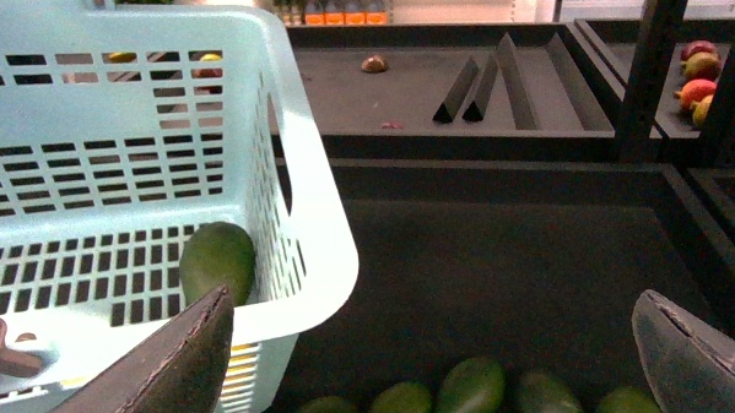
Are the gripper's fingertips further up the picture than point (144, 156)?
No
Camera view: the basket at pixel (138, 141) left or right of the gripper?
Left
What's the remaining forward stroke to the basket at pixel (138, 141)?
30.6 centimetres
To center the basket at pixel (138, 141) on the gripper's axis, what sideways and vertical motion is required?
Left 22.7 centimetres; down 9.8 centimetres
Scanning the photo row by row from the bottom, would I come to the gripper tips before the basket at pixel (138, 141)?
Yes
